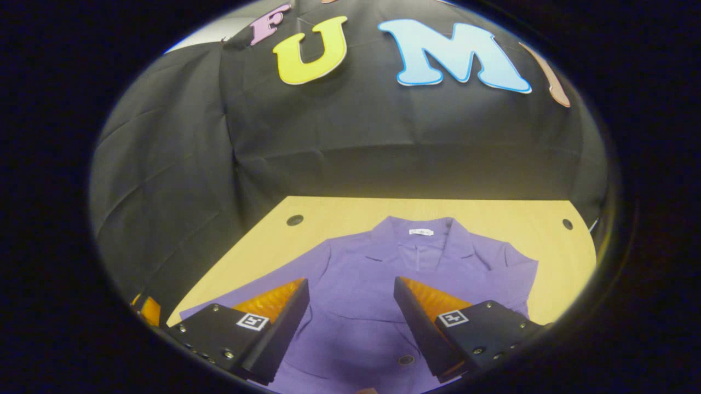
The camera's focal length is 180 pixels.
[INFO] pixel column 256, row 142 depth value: 0.632 meters
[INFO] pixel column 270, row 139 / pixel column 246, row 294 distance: 0.603 meters
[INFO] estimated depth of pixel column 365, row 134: 0.457 meters
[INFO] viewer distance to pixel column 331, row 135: 0.498 meters
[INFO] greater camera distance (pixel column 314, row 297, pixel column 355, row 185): pixel column 355, row 185
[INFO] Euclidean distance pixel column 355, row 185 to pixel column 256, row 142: 0.486 meters
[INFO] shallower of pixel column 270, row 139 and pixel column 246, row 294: pixel column 246, row 294
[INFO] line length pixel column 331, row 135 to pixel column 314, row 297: 0.482 meters
